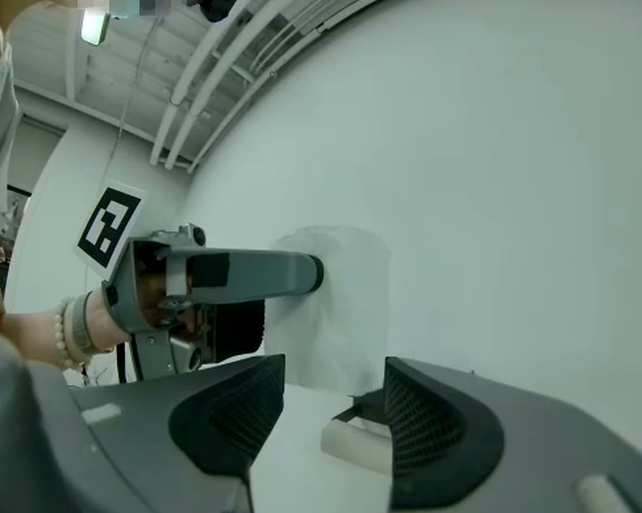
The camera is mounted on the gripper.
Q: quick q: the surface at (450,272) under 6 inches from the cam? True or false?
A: false
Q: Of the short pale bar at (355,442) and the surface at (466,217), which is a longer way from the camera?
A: the surface at (466,217)
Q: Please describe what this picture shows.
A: The picture shows a wide-angle view of a plain pale wall with a translucent sheet against it, a gripper's two dark-padded jaws in the foreground, and a person's arm with a second gripper-like device at the left, beneath a ceiling with exposed pipes.
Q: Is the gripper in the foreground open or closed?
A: The gripper in the foreground is open.
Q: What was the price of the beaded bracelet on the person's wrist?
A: The price of the bracelet cannot be determined from the photo.
